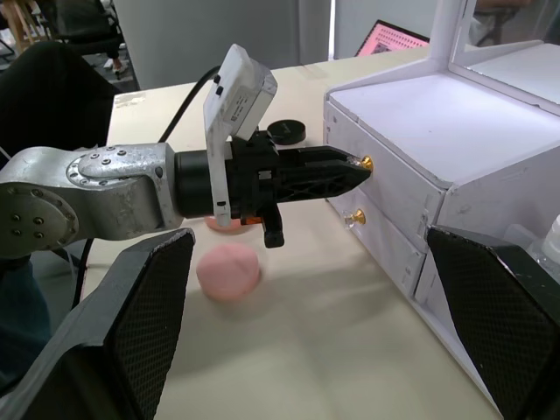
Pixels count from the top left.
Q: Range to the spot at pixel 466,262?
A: The depth is 3.2 inches.
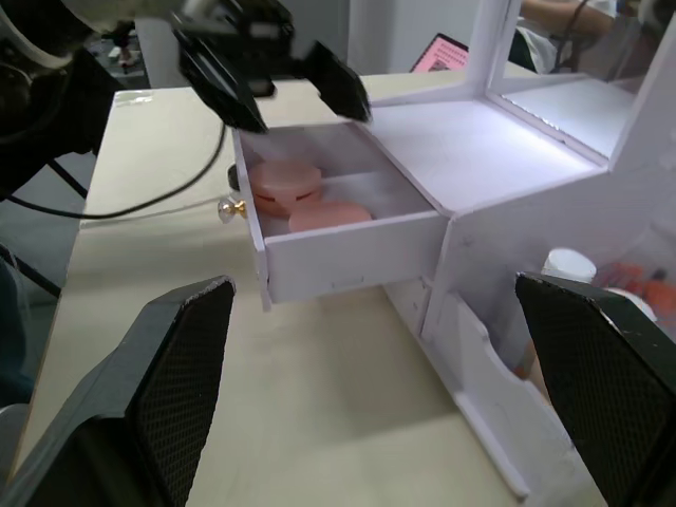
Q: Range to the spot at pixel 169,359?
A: The depth is 2.5 inches.
